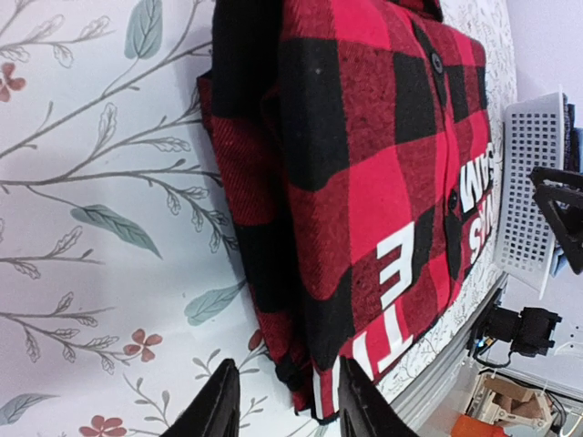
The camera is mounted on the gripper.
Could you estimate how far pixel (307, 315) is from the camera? 104 millimeters.
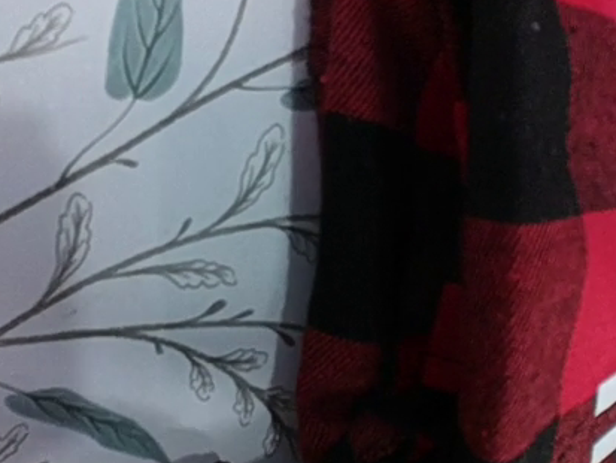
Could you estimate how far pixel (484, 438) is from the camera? 72 millimeters.
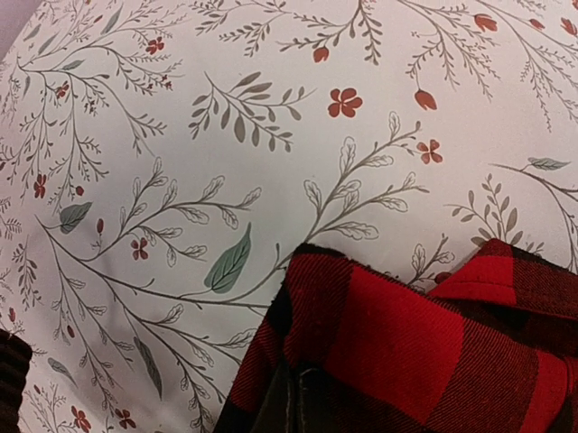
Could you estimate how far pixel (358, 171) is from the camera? 131 millimeters.
